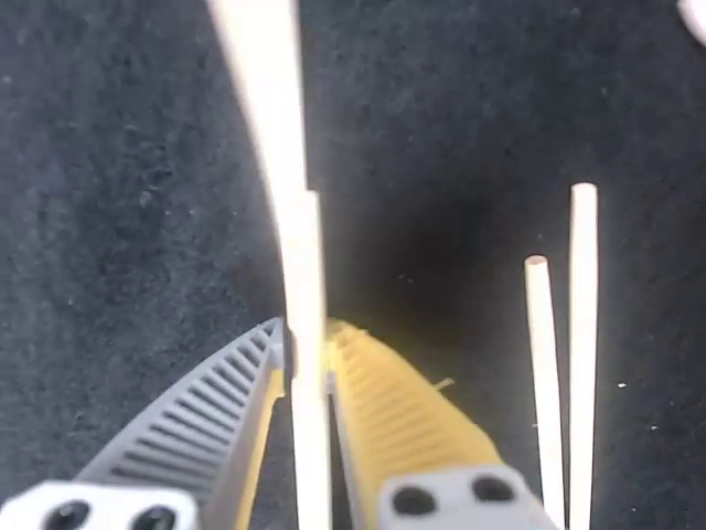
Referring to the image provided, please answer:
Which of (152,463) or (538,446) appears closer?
(152,463)

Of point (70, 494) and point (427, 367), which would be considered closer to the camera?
point (70, 494)

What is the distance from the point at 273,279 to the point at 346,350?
0.075 feet

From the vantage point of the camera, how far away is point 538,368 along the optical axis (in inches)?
4.66

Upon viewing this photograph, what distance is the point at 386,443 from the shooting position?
89 millimetres

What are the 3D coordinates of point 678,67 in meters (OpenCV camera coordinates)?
(0.058, -0.032, 0.085)

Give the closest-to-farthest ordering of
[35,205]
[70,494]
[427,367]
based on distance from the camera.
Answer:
[70,494], [35,205], [427,367]

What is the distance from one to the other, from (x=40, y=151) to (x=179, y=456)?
0.059 metres

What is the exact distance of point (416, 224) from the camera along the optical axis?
10.0 cm

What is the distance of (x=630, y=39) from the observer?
0.083 metres

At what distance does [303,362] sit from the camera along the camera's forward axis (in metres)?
0.112

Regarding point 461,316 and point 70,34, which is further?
point 461,316

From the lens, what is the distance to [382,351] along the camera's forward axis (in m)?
0.110

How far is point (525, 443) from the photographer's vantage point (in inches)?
5.13

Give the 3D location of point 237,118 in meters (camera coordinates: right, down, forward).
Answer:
(-0.018, -0.024, 0.088)

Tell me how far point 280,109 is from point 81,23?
34 mm

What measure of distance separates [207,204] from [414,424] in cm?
5.6

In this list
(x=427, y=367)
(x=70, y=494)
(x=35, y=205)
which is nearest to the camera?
(x=70, y=494)

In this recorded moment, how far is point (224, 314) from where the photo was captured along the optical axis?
10.7cm

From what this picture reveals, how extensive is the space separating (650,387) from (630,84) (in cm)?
7.5

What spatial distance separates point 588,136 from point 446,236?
0.102 feet

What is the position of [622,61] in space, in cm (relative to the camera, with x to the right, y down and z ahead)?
(4.7, -3.3, 8.5)

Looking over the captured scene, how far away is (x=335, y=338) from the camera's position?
0.363ft
